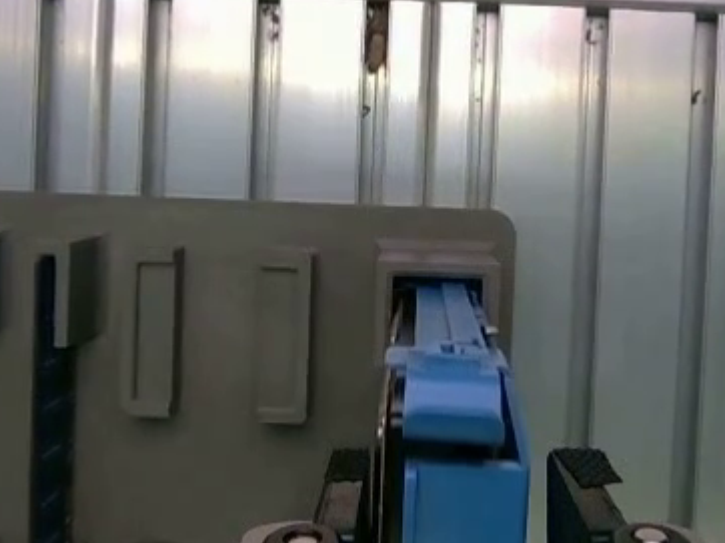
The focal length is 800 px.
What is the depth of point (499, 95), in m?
0.29
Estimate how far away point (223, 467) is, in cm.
28.3
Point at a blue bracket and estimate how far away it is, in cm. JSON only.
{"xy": [465, 495], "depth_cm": 13.0}
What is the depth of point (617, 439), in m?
0.29
